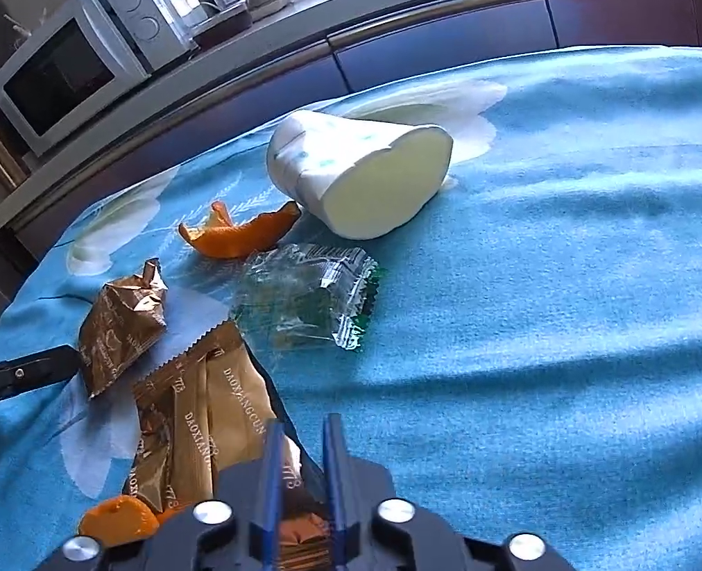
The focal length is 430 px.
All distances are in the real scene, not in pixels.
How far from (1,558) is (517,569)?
24.1 centimetres

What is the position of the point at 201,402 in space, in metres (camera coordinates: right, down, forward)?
(-0.051, 0.040, 0.137)

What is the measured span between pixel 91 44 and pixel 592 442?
0.89 meters

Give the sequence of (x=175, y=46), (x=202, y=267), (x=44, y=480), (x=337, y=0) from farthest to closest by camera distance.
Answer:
(x=175, y=46), (x=337, y=0), (x=202, y=267), (x=44, y=480)

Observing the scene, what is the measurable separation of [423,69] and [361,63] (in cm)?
9.0

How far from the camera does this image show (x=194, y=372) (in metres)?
0.15

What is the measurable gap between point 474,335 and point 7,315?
0.47 meters

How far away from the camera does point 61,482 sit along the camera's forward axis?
0.16m

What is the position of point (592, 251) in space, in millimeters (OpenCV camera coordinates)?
(95, -15, 148)

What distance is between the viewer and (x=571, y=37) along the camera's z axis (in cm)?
51.3

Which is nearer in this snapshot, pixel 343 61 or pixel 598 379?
pixel 598 379

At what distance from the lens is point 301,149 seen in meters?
0.20

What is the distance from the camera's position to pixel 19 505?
15.5cm

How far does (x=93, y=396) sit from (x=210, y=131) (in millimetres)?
515

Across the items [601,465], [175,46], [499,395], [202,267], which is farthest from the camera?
[175,46]

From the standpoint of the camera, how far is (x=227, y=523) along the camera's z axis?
66 mm

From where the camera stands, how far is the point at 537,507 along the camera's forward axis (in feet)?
0.31

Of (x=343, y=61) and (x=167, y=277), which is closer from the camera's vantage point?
(x=167, y=277)

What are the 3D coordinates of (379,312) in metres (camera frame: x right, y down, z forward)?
(0.011, 0.010, 0.168)

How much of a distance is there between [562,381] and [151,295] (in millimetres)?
196

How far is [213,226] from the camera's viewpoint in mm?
252

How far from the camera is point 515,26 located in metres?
0.51

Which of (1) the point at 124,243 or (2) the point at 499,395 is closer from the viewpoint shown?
(2) the point at 499,395
